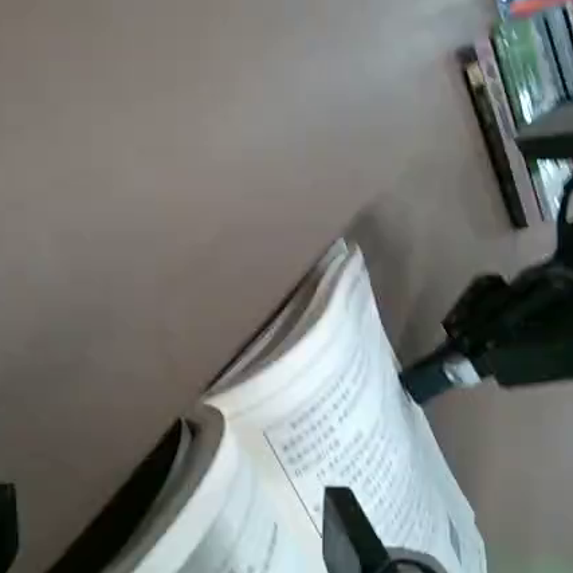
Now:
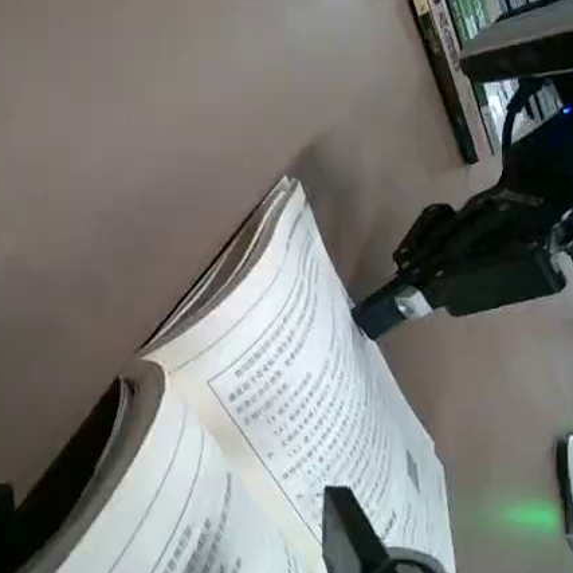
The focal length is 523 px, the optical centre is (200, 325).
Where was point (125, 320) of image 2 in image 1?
[190, 366]
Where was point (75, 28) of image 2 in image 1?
[165, 99]
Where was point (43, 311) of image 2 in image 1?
[120, 354]
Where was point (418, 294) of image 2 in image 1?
[466, 363]
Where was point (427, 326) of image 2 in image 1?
[474, 396]
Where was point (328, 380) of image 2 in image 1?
[377, 440]
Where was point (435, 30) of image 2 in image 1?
[488, 101]
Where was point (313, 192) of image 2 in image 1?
[368, 256]
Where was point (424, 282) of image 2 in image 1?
[475, 352]
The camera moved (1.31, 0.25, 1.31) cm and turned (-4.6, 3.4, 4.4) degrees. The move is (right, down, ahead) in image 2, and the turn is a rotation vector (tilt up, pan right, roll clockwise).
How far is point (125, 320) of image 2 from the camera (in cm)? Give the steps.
In image 1: (190, 366)
Lens distortion: small
With the camera's turn undone = (190, 366) rotated by (4.6, -3.4, -4.4) degrees = (161, 326)
Shift in x = 161 - 125 = 36 px
Pixels from centre = 161 - 200 = -39 px
Depth = (focal length * move right - pixels from centre * move ahead) / shift = (523 * 1.31 - (-39) * 1.31) / 36 = (685.13 - (-51.09)) / 36 = 736.22 / 36 = 20.5 cm
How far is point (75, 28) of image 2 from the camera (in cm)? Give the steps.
In image 1: (165, 99)
Lens distortion: small
With the camera's turn undone = (165, 99) rotated by (4.6, -3.4, -4.4) degrees = (112, 50)
Shift in x = 112 - 75 = 37 px
Pixels from centre = 112 - 200 = -88 px
Depth = (focal length * move right - pixels from centre * move ahead) / shift = (523 * 1.31 - (-88) * 1.31) / 37 = (685.13 - (-115.28)) / 37 = 800.41 / 37 = 21.6 cm
